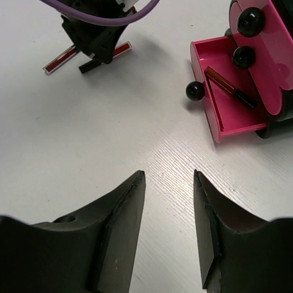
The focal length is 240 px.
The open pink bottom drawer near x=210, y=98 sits 22.3 centimetres from the gripper's fingertips.
